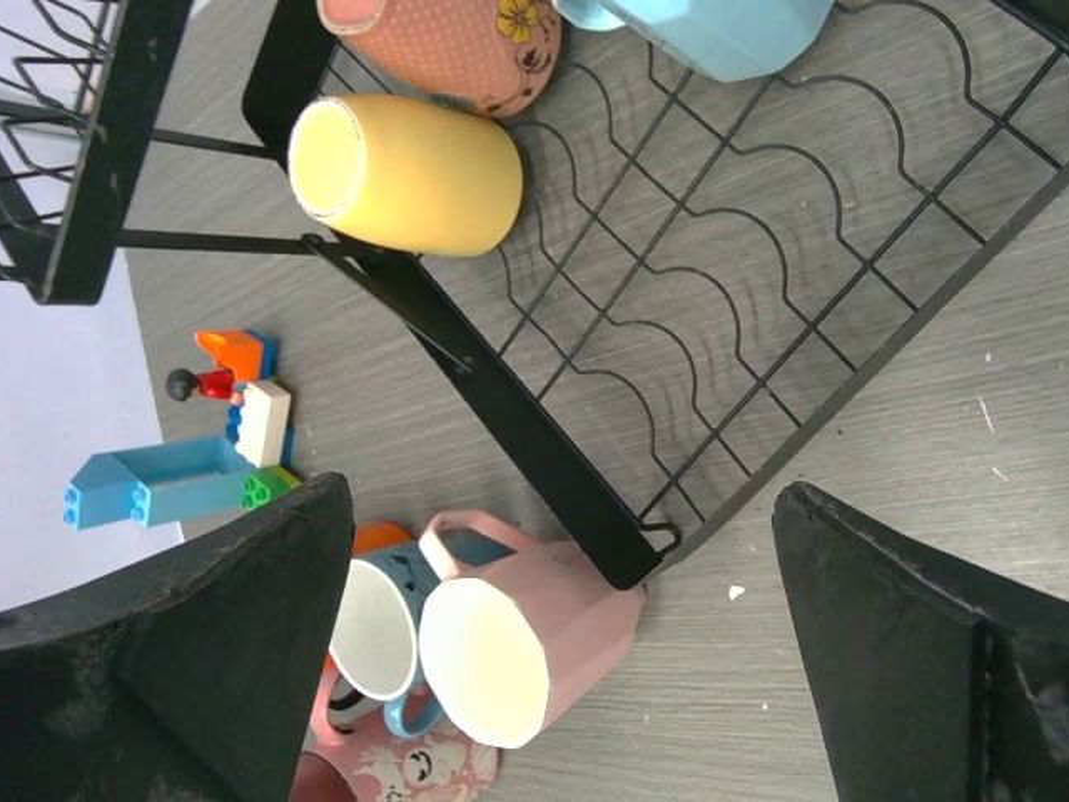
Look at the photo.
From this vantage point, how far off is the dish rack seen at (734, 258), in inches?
around 13.6 inches

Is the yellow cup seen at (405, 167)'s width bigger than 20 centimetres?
no

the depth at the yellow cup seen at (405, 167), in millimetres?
around 343 millimetres

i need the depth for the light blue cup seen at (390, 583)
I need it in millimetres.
around 393 millimetres

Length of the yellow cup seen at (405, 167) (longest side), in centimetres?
around 11.9 centimetres

